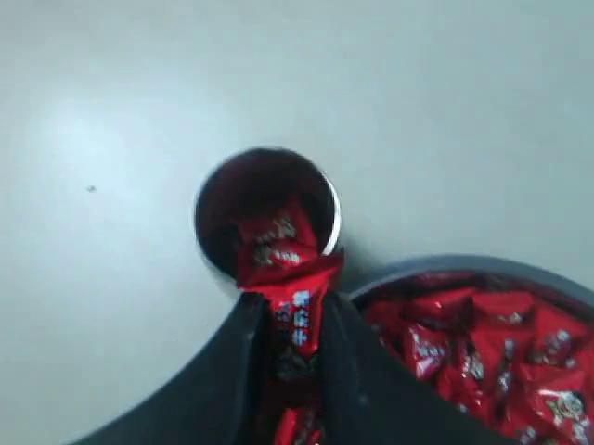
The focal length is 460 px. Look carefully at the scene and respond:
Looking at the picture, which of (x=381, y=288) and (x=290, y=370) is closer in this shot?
(x=290, y=370)

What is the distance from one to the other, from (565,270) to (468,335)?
0.080 metres

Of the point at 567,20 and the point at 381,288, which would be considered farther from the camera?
the point at 567,20

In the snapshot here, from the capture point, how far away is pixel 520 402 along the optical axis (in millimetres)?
224

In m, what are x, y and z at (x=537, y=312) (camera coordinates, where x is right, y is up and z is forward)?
(0.120, -0.054, 0.229)

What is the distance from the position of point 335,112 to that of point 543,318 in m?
0.171

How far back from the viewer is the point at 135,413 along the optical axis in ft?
0.215

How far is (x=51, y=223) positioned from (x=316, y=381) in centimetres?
24.2

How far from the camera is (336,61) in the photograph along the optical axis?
1.055ft

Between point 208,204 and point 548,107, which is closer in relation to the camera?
point 208,204

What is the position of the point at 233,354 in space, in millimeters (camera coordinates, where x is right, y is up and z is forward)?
(-11, -28, 84)

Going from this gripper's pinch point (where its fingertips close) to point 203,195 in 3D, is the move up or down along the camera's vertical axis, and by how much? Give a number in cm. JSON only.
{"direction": "up", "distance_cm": 3.6}

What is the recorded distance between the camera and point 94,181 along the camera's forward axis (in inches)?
11.74

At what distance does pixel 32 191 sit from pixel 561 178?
0.333 meters

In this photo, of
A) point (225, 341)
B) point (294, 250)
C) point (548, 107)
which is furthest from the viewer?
point (548, 107)

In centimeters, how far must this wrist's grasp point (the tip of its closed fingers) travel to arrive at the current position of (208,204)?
11.1

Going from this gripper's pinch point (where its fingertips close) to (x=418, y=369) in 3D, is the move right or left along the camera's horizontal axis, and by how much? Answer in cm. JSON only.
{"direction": "right", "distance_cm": 6.2}

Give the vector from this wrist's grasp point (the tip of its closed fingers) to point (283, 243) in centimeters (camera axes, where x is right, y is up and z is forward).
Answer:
(-0.6, 1.0, 12.7)

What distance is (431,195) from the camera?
0.283 m

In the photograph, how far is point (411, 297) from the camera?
0.238m

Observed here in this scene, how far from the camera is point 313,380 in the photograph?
10.7 cm

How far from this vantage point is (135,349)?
0.258 m

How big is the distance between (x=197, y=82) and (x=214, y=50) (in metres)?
0.029

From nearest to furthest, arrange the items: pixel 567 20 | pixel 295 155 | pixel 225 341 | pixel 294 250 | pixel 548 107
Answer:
pixel 225 341 → pixel 295 155 → pixel 294 250 → pixel 548 107 → pixel 567 20

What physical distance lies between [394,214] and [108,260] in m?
0.176

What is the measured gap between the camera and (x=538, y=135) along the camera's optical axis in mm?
293

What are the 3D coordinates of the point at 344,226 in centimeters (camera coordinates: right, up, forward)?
(3.0, -1.4, 27.9)
